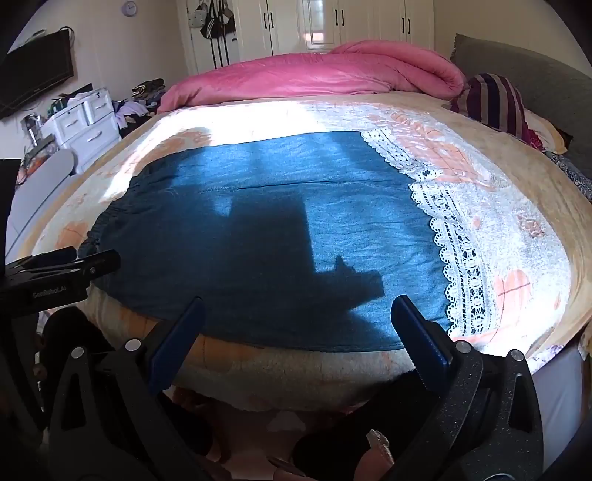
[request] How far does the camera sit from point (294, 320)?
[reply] 17.6 centimetres.
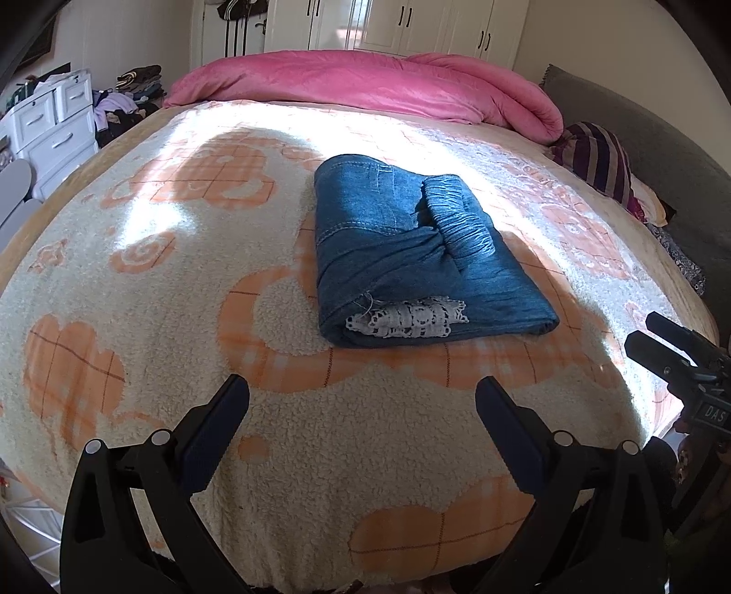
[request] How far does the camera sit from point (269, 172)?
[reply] 30.8 centimetres.
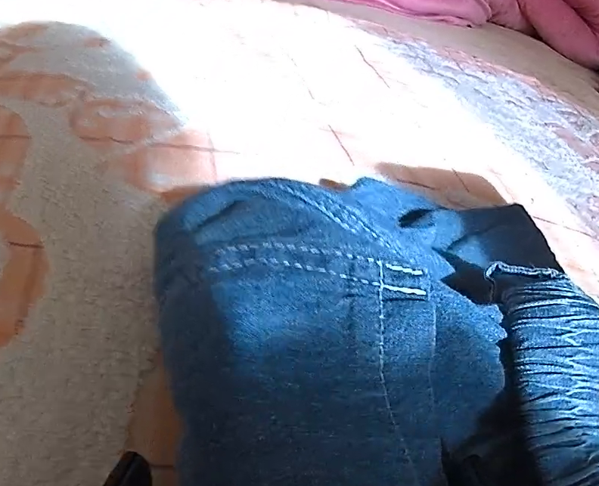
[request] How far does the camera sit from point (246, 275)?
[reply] 11.2 centimetres.
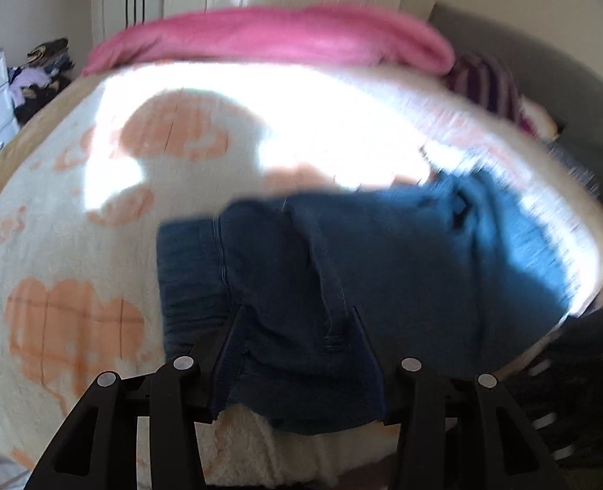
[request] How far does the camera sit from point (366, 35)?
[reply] 83.2 centimetres.
